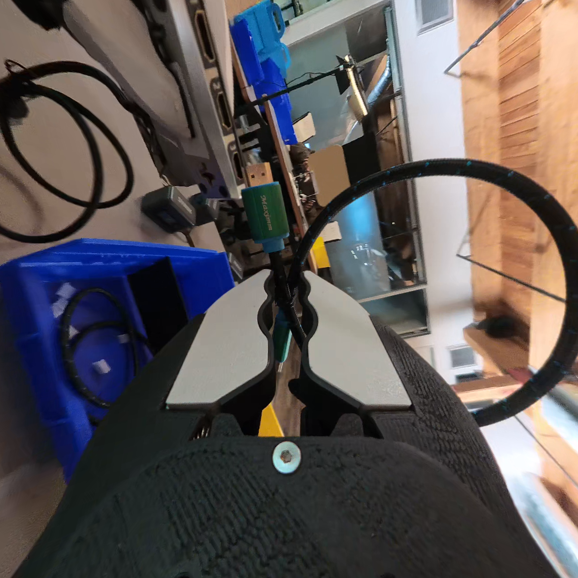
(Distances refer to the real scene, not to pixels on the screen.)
Prompt: Length of the straight line joining point x=154, y=130 and point x=468, y=512?
Response: 21.4 cm

Prompt: I'd like the distance from the camera to point x=468, y=512.
Response: 4.3 cm

Prompt: 30 cm: is point x=154, y=130 farther than that from the camera?
Response: No

Prompt: Work out which of point x=558, y=570 and point x=354, y=439 is closer to the camera.
Response: Point x=354, y=439

Prompt: Give me the depth of point x=521, y=179.
Response: 8.4 cm

Prompt: What is the distance between the camera and point x=263, y=52?
Response: 170.0 cm

